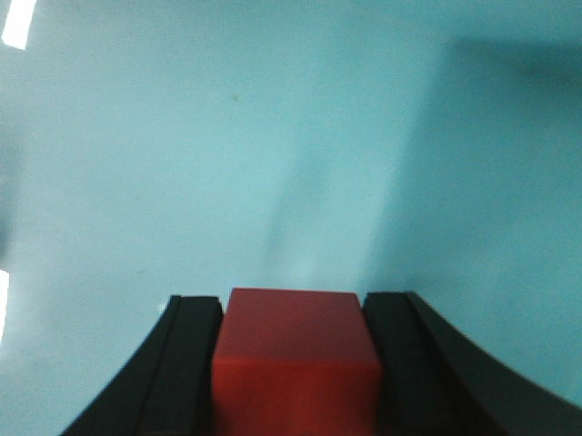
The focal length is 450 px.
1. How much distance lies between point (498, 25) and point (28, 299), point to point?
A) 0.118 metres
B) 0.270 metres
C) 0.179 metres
C) 0.179 metres
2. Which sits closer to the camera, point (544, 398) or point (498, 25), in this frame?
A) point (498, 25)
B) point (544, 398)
B) point (544, 398)
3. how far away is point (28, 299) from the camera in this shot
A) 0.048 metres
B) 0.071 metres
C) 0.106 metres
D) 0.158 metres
D) 0.158 metres
